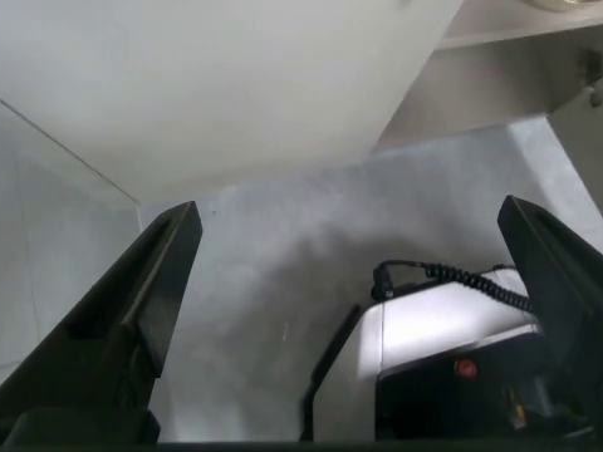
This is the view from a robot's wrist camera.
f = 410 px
Q1. Which of point x=540, y=99 and point x=231, y=176 is at the greater distance from the camera?
A1. point x=540, y=99

Q2. How far do you reckon point x=87, y=104 is from point x=231, y=176 (cm)?
A2. 29

Q3. In three-dimensional space, how far apart are point x=519, y=391 and point x=540, y=99 (cm)?
A3. 52

Q4. I need to know which is nearer the camera, point x=87, y=104 or point x=427, y=43.
A4. point x=87, y=104

